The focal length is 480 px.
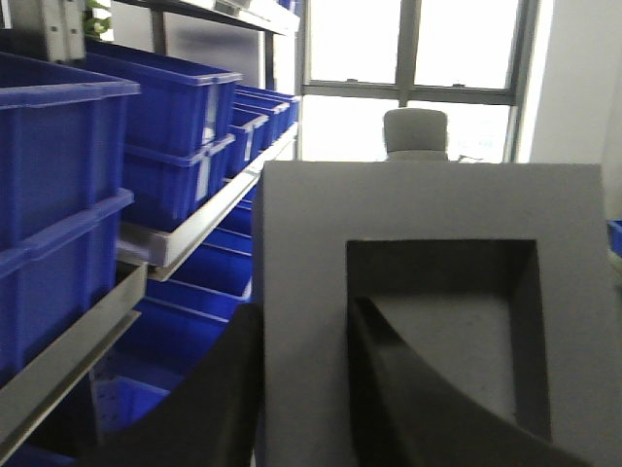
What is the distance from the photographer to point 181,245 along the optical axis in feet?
3.193

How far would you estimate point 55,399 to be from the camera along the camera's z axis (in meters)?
0.604

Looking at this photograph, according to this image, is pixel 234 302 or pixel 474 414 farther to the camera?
pixel 234 302

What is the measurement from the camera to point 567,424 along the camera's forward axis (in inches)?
4.27

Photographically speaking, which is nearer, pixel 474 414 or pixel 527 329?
pixel 474 414

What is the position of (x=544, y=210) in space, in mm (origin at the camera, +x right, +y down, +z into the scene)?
(58, -1, 114)

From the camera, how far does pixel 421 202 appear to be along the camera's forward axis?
113mm

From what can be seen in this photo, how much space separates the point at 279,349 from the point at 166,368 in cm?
147.4

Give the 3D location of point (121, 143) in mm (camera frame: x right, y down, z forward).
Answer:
(-248, -96, 666)

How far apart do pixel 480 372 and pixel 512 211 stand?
4.0cm

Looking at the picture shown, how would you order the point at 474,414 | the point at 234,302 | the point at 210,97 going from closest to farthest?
the point at 474,414, the point at 210,97, the point at 234,302

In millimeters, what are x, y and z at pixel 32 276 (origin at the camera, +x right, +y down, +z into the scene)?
(-290, 69, 522)

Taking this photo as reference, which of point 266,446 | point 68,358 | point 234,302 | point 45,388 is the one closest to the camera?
point 266,446

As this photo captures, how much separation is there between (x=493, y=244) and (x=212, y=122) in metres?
0.929

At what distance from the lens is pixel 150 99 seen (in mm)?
864

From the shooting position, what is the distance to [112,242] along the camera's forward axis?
0.690m

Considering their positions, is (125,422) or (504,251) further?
(125,422)

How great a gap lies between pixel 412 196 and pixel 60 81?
22.67 inches

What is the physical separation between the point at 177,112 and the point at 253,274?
0.824m

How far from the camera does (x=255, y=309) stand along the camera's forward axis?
112 millimetres

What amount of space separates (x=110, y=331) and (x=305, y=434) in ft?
2.345

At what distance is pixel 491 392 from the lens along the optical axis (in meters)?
0.117

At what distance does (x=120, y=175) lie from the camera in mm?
676
